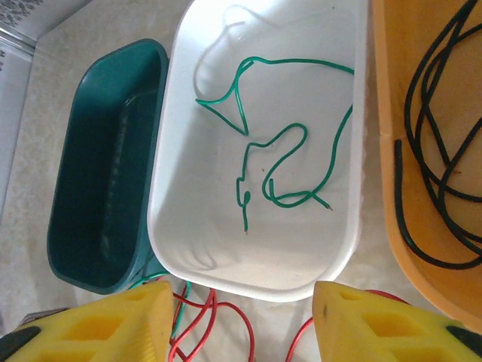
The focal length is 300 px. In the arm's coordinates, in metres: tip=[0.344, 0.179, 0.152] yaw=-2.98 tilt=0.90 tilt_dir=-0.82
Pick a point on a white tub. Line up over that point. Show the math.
White tub: pixel (248, 283)
Spot straight below the gripper: (357, 277)
Offset right in the image ≈ -0.052 m
Offset up in the image ≈ -0.002 m
Image right, in the arm's axes = (cos(yaw), sin(yaw)) = (cos(-2.98), sin(-2.98)) = (-0.987, -0.161)
Image up, in the arm's axes = (-sin(yaw), cos(yaw)) = (0.161, -0.987)
Move = offset right × image right + offset up × image up = -0.052 × (-0.987, -0.161) + (-0.002) × (0.161, -0.987) = (0.051, 0.010) m
New position = tip + move = (0.344, 0.179) + (0.051, 0.010) = (0.395, 0.189) m
Distance to move = √(0.051² + 0.010²) = 0.052 m
Lined up to begin with (within 0.02 m)? 0.052 ≥ 0.02, so no
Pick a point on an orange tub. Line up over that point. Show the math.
Orange tub: pixel (384, 91)
Spot straight below the gripper: (357, 277)
Offset right in the image ≈ 0.040 m
Offset up in the image ≈ 0.095 m
Image right, in the arm's axes = (cos(yaw), sin(yaw)) = (cos(-2.98), sin(-2.98)) = (-0.987, -0.161)
Image up, in the arm's axes = (-sin(yaw), cos(yaw)) = (0.161, -0.987)
Move = offset right × image right + offset up × image up = 0.040 × (-0.987, -0.161) + 0.095 × (0.161, -0.987) = (-0.024, -0.100) m
New position = tip + move = (0.344, 0.179) + (-0.024, -0.100) = (0.320, 0.079) m
Distance to move = √((-0.024)² + (-0.100)²) = 0.103 m
Lined up to begin with (within 0.02 m)? 0.103 ≥ 0.02, so no
